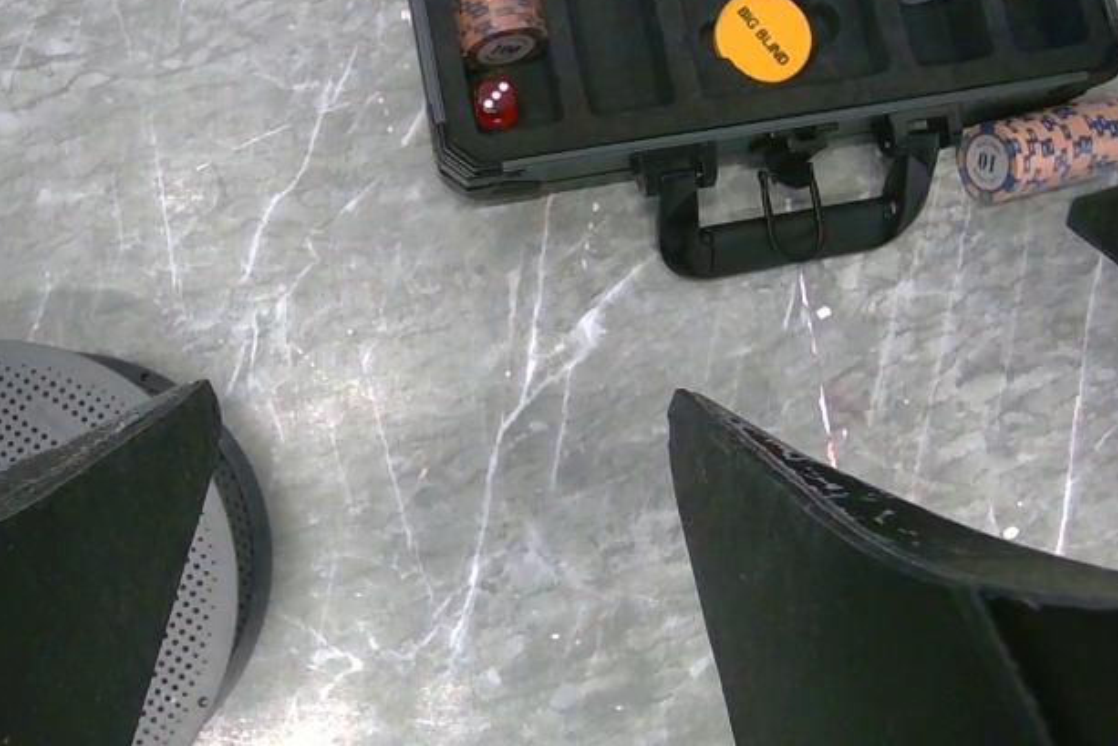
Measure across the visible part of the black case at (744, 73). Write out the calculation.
Actual size ≈ 32.7 cm
Edges: (424, 73), (1115, 73)
Size in pixels = 1115 - 424 = 691 px
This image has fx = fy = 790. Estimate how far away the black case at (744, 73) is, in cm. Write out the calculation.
Distance = focal length × actual size / size in pixels = 790 × 32.7 / 691 = 37.4 cm
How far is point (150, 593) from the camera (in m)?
0.12
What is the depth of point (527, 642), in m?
0.37
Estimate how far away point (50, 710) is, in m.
0.09
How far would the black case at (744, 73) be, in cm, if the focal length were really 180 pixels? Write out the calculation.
Distance = focal length × actual size / size in pixels = 180 × 32.7 / 691 = 8.5 cm
